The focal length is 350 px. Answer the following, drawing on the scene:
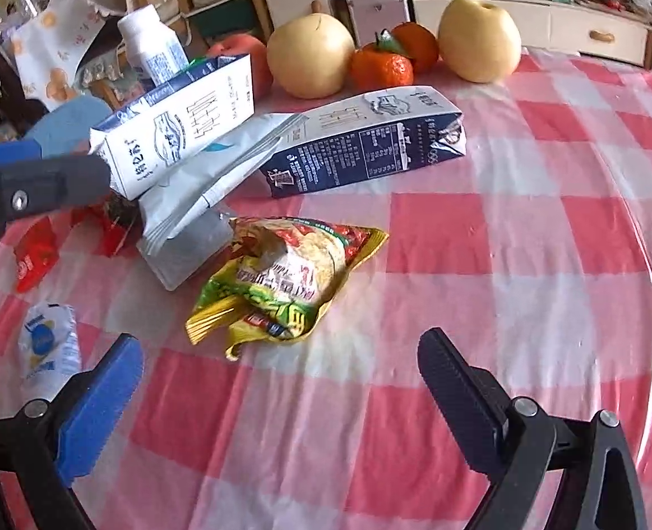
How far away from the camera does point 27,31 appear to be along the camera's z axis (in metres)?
0.660

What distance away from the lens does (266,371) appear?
152 millimetres

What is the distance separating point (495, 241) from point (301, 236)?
10.4 centimetres

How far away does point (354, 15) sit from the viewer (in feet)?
3.253

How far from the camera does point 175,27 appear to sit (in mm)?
1104

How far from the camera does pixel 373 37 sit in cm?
105.8

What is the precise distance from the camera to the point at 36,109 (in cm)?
96.4

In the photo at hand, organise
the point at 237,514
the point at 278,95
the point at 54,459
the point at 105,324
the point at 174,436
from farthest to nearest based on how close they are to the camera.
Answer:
the point at 278,95 > the point at 105,324 > the point at 174,436 > the point at 237,514 > the point at 54,459

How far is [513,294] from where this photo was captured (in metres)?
0.149

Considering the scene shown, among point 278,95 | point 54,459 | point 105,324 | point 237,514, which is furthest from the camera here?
point 278,95

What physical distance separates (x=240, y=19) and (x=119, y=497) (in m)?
1.548

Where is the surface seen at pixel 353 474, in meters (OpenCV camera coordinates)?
(0.014, 0.084, 0.119)

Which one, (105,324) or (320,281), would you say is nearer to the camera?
(320,281)

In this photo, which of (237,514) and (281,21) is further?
(281,21)

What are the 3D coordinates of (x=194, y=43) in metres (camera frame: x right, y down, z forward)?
(-0.576, -1.015, 1.248)

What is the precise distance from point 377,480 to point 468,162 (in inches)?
7.38

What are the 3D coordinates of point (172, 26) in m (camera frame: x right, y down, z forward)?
(-0.621, -1.013, 1.087)

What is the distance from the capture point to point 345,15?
105.3 cm

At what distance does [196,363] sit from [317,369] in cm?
6.2

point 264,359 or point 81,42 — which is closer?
point 264,359

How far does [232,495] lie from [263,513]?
0.016m

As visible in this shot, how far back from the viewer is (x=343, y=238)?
0.530 ft

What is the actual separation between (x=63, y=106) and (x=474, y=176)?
0.795 m
